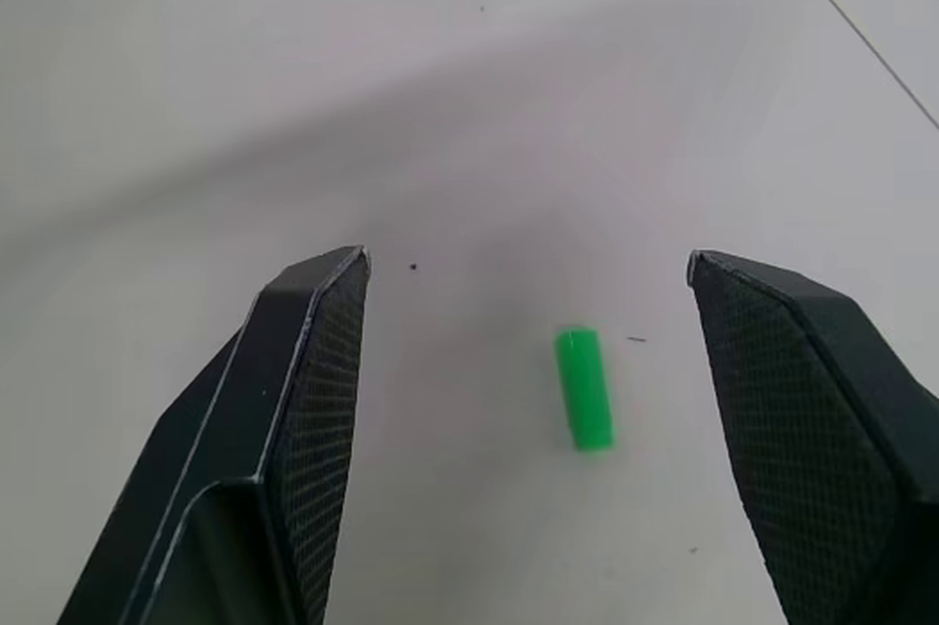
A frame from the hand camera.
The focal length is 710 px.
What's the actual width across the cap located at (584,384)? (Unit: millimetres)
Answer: 12 millimetres
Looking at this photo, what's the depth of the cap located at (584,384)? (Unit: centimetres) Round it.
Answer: 17 centimetres
